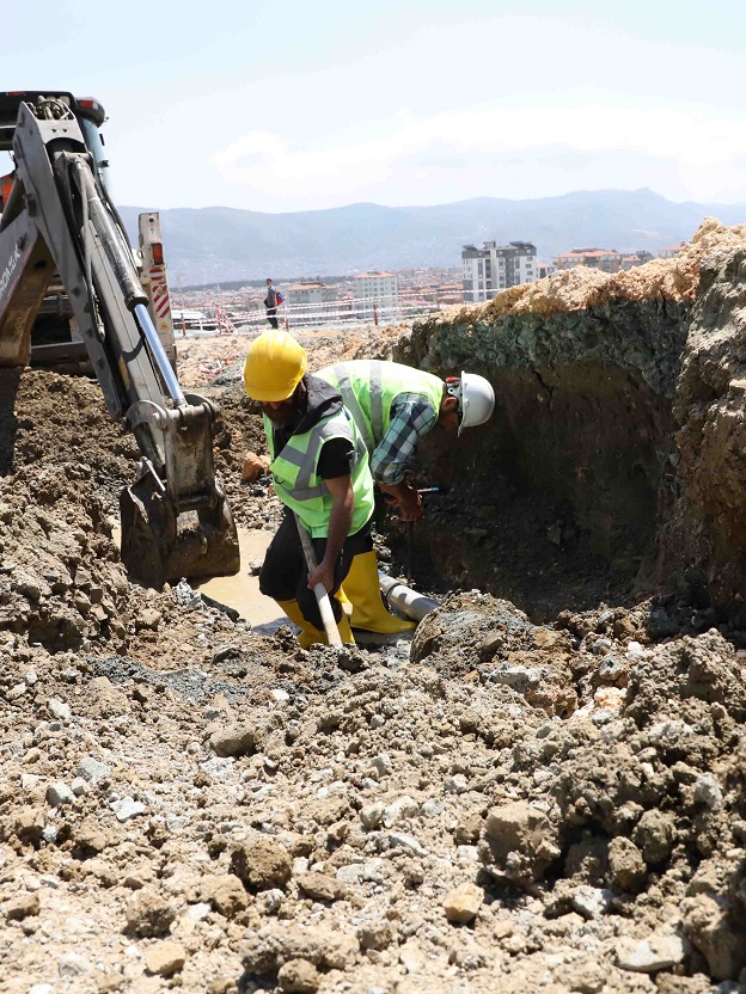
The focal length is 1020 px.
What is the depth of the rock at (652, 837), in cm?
251.0
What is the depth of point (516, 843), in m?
2.619
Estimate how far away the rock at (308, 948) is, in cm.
232.6
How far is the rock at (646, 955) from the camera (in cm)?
223.0
